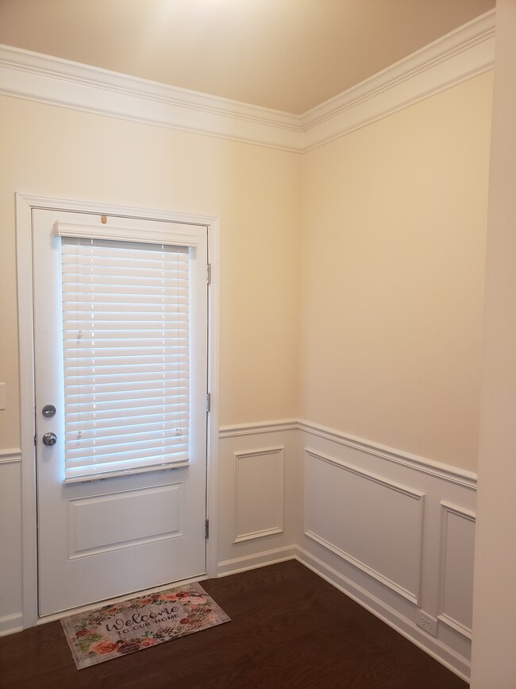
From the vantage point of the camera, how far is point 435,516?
2.37 metres

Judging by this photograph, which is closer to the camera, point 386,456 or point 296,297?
point 386,456

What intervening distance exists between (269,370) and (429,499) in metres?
1.27

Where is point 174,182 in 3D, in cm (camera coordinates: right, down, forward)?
(-48, -93, 288)

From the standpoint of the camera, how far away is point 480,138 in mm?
2143

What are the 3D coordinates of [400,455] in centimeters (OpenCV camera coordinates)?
(72, 56, 255)

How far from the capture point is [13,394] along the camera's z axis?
2.53 meters

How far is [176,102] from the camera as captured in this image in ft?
9.30

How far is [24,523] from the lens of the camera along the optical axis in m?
2.56

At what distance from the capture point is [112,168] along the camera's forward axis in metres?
2.71

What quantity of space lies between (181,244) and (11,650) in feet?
7.26

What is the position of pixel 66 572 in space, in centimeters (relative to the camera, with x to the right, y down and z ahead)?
(-103, 122, 269)

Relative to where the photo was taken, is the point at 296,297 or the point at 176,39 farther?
the point at 296,297

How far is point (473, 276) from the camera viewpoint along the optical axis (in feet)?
7.18

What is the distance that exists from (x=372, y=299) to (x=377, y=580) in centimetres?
152

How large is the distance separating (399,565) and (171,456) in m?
1.37

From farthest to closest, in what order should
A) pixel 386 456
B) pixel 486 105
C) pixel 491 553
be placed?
pixel 386 456
pixel 486 105
pixel 491 553

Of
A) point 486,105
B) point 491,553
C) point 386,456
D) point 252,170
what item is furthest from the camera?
point 252,170

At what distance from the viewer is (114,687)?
217 centimetres

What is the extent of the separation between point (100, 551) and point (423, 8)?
3.02 metres

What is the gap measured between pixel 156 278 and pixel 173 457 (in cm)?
104

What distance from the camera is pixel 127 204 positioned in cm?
275
